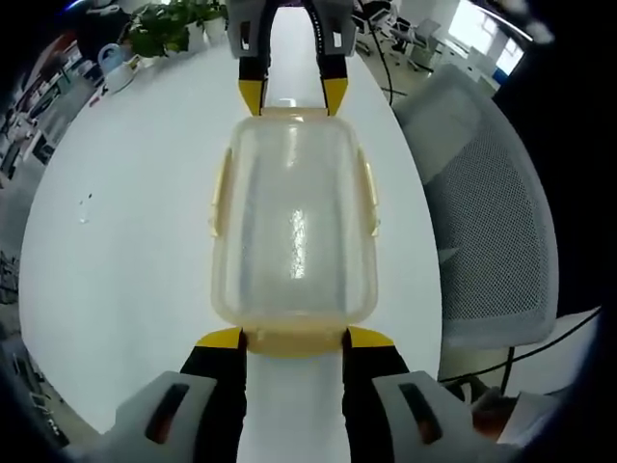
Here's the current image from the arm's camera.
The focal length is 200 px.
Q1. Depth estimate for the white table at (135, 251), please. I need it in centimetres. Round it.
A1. 21 centimetres

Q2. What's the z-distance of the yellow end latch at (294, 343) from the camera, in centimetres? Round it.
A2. 11 centimetres

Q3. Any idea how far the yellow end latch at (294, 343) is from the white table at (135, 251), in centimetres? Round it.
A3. 25 centimetres

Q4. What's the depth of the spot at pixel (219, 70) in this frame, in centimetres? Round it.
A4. 35 centimetres

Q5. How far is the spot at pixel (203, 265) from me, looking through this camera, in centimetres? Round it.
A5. 21 centimetres

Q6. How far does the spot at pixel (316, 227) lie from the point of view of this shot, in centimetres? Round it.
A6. 18 centimetres

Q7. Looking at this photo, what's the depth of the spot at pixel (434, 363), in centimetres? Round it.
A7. 19 centimetres

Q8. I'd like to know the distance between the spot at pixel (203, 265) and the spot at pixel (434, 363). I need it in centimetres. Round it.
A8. 32 centimetres

